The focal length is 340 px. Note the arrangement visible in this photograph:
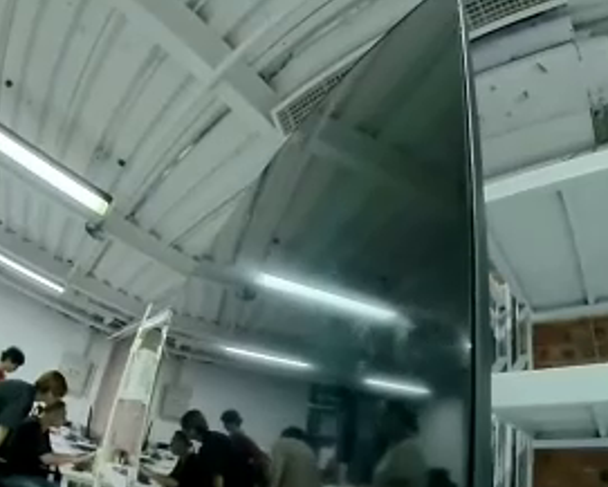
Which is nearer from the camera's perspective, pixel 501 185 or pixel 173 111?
pixel 501 185

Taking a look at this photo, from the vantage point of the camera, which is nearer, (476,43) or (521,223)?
(521,223)

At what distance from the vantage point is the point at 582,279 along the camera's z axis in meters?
0.740

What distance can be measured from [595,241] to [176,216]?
2.910m

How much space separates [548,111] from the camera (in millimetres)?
1042

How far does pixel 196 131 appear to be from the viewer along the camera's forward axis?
2.150 meters

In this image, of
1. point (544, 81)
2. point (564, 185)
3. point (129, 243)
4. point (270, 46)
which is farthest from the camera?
point (129, 243)

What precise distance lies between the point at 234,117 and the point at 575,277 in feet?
6.088

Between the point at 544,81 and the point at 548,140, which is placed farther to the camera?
the point at 548,140

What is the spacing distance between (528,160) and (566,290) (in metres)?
0.674

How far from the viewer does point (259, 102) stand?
1.682 m

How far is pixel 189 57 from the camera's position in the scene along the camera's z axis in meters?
1.506

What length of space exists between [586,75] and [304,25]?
45.15 inches

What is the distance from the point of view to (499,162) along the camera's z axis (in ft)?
4.255

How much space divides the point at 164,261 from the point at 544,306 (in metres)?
3.124

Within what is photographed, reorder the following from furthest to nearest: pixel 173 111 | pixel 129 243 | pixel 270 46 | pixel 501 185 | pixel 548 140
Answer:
pixel 129 243
pixel 173 111
pixel 270 46
pixel 548 140
pixel 501 185

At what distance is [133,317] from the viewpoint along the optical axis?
16.001 ft

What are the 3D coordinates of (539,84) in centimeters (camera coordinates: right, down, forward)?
(76.6, -60.9, 99.2)

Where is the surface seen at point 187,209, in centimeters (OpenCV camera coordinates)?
(-92.4, -27.9, 282.7)

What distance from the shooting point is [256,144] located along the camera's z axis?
6.918 feet

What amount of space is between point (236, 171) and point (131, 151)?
2.545 ft

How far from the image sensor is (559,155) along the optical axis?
1.147 meters

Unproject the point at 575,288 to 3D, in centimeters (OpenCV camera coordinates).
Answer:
(78.1, 9.7, 78.0)
